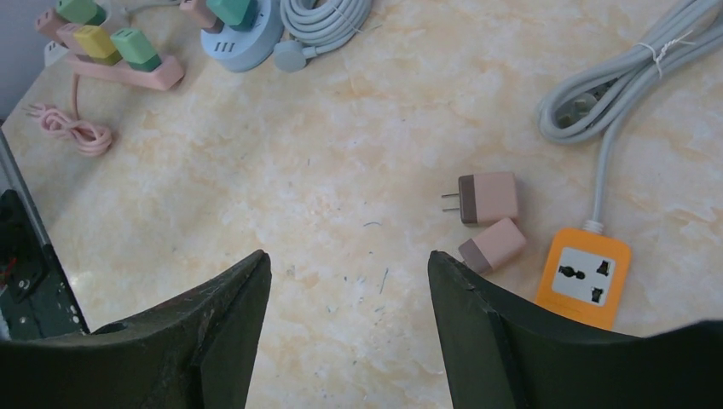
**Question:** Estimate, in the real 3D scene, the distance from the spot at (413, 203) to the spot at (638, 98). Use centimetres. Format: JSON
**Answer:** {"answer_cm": 19.5}

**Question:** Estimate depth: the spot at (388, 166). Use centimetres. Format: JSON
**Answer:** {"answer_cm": 36.5}

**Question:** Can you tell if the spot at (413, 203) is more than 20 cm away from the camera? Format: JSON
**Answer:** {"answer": true}

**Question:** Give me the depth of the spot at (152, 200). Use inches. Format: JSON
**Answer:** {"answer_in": 19.0}

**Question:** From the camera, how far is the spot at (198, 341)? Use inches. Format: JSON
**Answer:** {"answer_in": 3.2}

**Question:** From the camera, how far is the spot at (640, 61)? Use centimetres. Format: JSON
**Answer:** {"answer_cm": 26.7}

